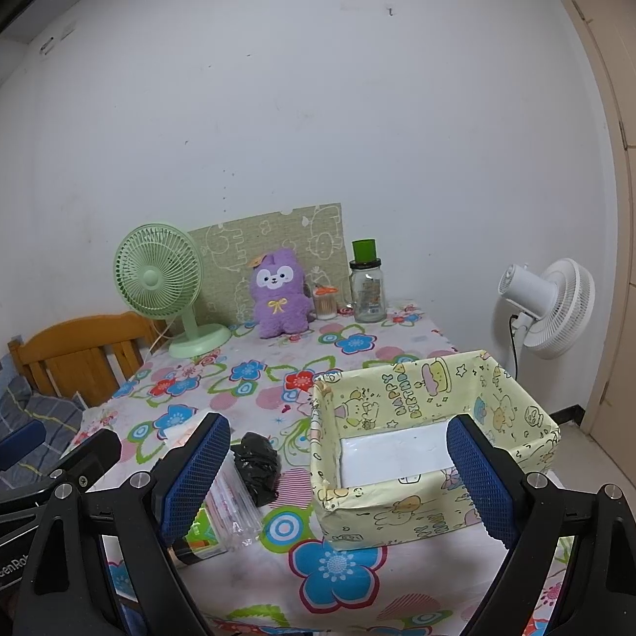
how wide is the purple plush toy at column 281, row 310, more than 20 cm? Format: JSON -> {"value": false}
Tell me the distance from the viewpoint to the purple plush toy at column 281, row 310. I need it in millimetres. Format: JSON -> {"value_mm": 673}
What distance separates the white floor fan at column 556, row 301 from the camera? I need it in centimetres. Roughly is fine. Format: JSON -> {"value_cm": 63}
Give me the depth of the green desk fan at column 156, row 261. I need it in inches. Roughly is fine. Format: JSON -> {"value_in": 21}
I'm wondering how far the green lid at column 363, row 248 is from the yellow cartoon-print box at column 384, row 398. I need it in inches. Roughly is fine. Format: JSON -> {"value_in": 16}
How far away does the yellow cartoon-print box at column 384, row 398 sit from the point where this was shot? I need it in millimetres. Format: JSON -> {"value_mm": 319}
